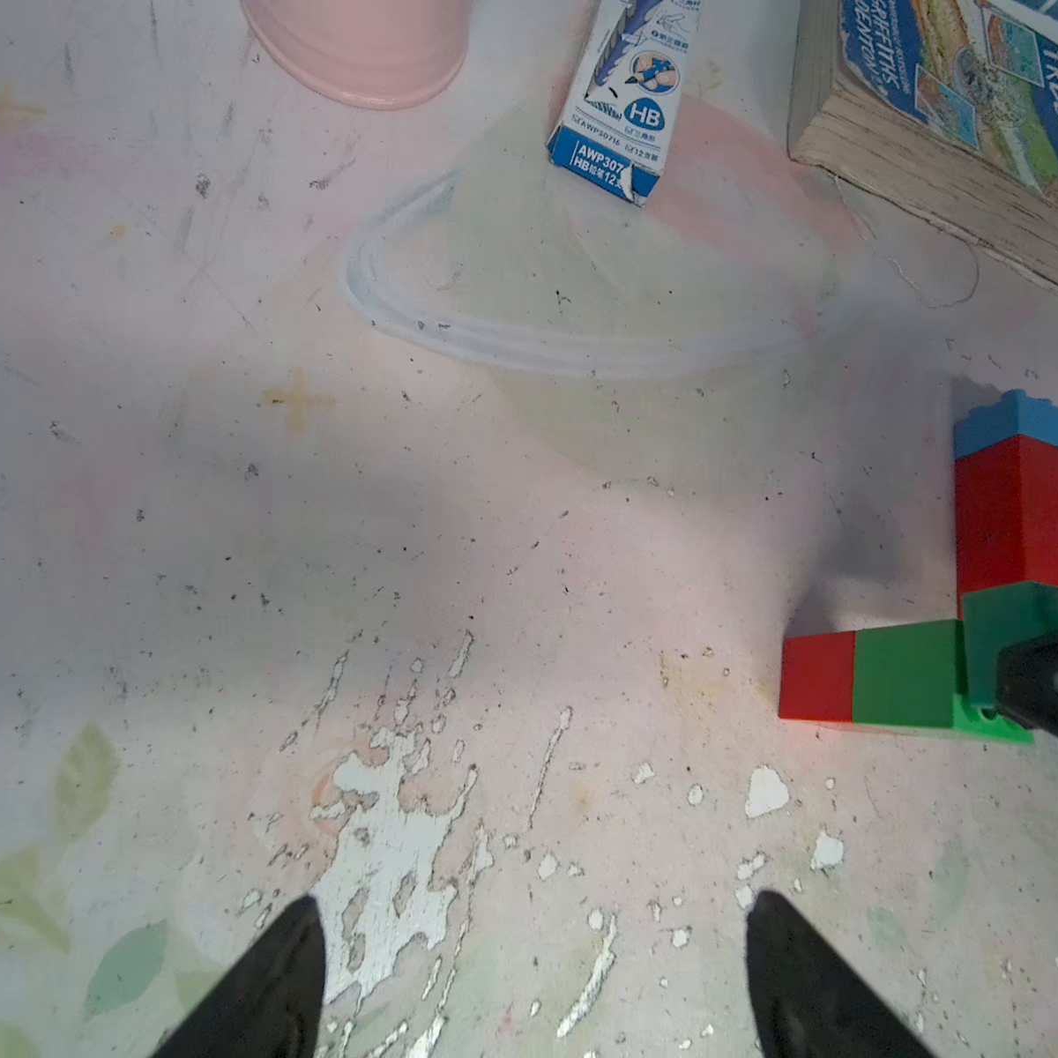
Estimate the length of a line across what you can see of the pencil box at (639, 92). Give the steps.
Actual size ≈ 4.9 cm
Edge pixels: (576, 68), (678, 107)
Size in pixels = √((678 - 576)² + (107 - 68)²) = 109 px
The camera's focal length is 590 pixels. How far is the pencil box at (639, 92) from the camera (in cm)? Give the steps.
Depth = focal length · actual size / size in pixels = 590 · 4.9 / 109 = 26.5 cm
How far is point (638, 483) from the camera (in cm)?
24.9
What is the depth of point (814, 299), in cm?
29.2
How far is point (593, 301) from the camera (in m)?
0.259
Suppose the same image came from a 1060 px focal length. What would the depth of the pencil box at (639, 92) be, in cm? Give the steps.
Depth = focal length · actual size / size in pixels = 1060 · 4.9 / 109 = 47.7 cm
